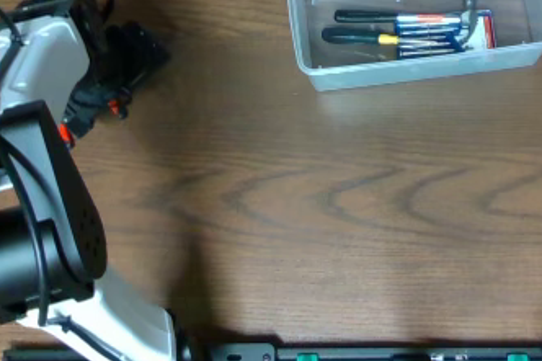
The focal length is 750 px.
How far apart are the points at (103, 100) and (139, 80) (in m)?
0.044
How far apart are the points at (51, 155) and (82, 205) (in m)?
0.050
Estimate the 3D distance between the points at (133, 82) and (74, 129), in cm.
8.9
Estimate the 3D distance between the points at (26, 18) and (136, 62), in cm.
19.9
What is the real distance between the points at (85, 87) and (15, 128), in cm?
31.3
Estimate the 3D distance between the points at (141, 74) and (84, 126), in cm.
9.0
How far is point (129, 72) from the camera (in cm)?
84.0
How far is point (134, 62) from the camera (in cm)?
84.3
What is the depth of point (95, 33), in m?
0.686
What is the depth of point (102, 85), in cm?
79.0
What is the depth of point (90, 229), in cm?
50.6
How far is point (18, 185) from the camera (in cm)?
46.7
